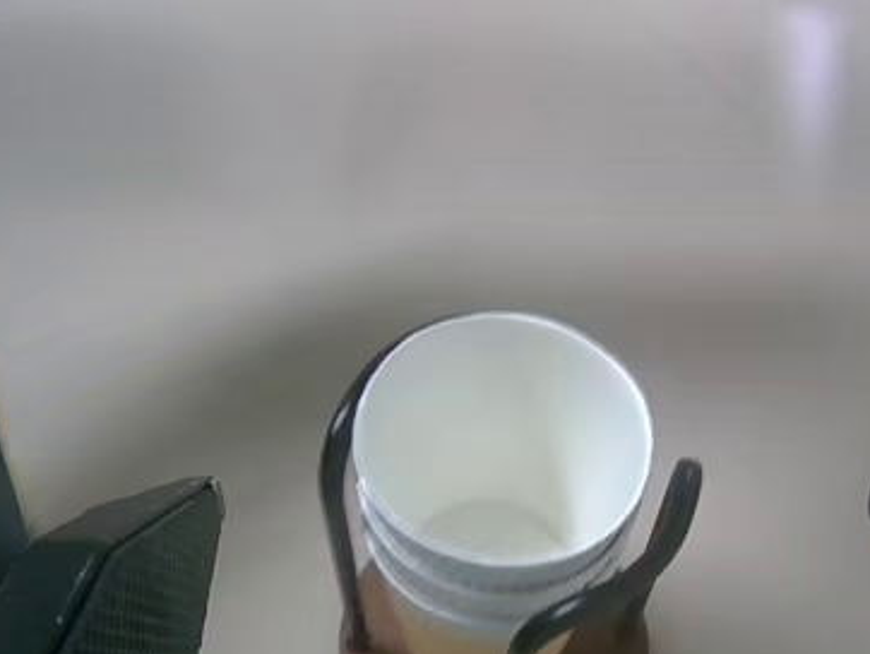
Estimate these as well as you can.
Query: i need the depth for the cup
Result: Around 258 mm.
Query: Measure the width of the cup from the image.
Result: About 72 mm, judging by the image.
